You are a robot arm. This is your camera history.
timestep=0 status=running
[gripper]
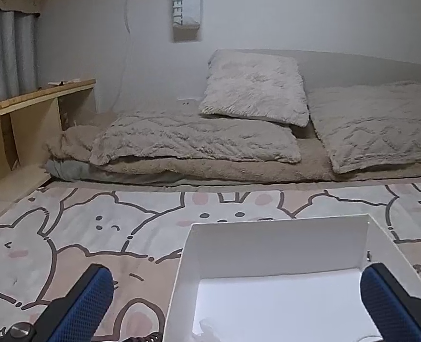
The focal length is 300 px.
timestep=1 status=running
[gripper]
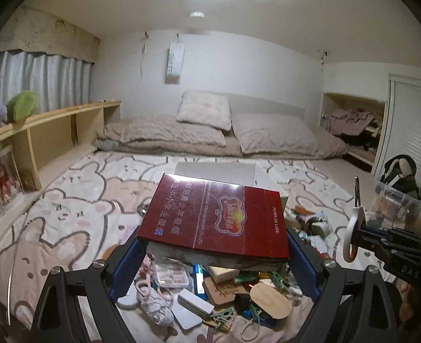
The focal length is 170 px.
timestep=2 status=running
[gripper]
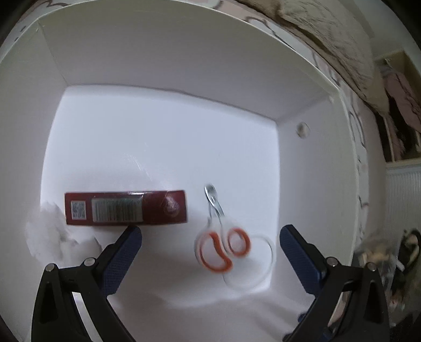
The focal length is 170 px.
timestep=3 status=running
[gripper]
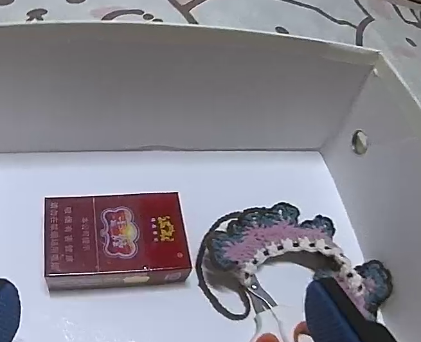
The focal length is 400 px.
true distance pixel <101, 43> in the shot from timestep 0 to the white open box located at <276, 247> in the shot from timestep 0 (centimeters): 118
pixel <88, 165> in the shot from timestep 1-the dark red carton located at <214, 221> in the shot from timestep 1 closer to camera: dark red carton located at <214, 221> in the shot from timestep 1
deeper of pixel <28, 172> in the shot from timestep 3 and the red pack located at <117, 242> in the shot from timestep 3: pixel <28, 172> in the shot from timestep 3
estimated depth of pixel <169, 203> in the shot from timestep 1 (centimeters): 10
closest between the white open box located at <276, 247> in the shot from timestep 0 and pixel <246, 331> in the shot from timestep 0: pixel <246, 331> in the shot from timestep 0
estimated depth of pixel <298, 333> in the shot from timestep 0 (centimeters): 37
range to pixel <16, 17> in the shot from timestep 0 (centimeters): 99
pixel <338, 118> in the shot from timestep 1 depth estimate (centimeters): 125
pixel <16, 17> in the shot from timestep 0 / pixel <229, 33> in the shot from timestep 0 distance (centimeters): 97
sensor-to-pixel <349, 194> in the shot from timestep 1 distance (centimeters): 67
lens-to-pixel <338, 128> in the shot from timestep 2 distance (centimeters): 14
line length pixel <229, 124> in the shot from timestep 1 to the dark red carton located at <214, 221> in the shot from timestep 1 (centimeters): 118
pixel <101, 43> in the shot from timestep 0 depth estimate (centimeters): 120
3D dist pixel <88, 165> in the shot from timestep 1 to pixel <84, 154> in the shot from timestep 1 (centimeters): 16
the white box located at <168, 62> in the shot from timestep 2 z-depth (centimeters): 12
